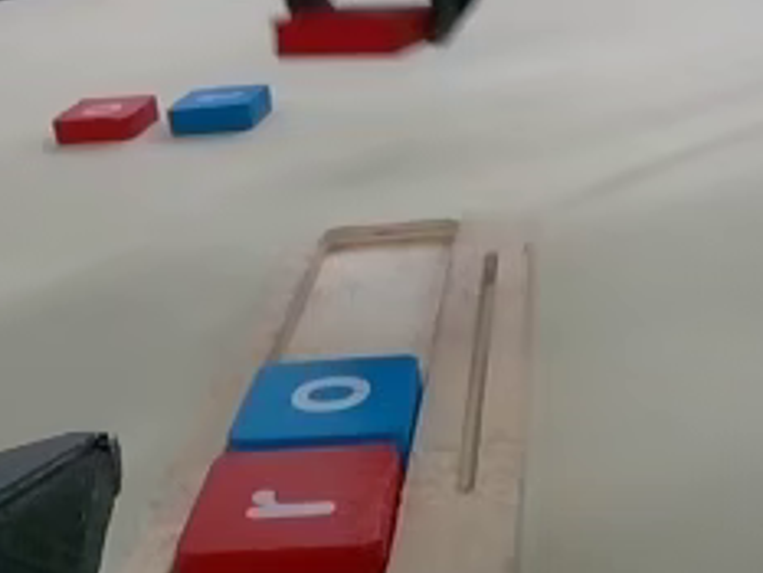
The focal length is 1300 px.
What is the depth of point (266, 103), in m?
0.47
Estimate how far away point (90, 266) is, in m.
0.33
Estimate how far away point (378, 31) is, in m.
0.37
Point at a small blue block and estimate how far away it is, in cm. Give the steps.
Position in the image: (365, 397)
Edges: (245, 399), (418, 406)
Size in the image = sqrt((418 - 245)^2 + (406 - 399)^2) = 173 px
True size: about 3.2 cm
Distance = focal length * true size / size in the image = 1300 * 3.2 / 173 = 24.0 cm
